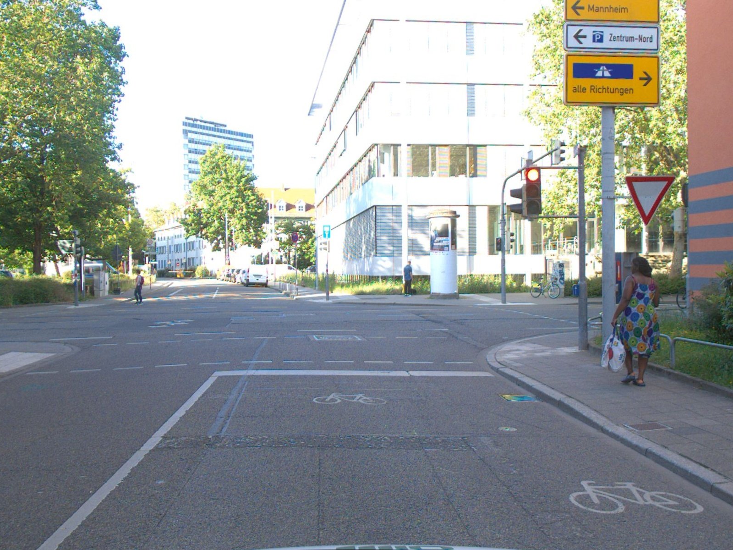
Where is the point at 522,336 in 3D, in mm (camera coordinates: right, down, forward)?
(3597, 1349, 17187)

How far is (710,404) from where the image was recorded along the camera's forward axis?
8149 mm

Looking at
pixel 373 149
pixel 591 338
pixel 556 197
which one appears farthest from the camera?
pixel 373 149

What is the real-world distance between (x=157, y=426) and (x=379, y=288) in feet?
111

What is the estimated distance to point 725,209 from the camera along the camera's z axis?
53.0 ft

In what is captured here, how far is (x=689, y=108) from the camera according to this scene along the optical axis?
17.3m

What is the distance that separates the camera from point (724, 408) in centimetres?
791

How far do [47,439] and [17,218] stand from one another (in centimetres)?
4222

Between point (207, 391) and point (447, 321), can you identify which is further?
point (447, 321)

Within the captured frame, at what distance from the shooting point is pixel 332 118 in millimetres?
74233

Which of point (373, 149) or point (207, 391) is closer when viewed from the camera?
point (207, 391)

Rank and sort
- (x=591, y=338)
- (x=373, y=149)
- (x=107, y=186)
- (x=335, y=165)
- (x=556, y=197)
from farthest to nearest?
(x=335, y=165), (x=373, y=149), (x=107, y=186), (x=556, y=197), (x=591, y=338)

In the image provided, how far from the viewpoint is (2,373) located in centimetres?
1206

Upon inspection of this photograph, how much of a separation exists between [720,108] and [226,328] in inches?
506

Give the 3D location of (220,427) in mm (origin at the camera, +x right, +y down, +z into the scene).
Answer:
(-1446, 1438, 7287)

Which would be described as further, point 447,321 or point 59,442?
point 447,321

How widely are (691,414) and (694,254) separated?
1061 centimetres

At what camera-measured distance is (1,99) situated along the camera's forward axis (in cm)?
3060

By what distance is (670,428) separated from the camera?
23.7ft

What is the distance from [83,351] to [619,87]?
11.4 m

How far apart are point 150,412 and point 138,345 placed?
8.17 meters

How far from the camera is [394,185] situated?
47.1 meters

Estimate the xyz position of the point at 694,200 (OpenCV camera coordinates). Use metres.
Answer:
(7.63, -1.65, 17.31)
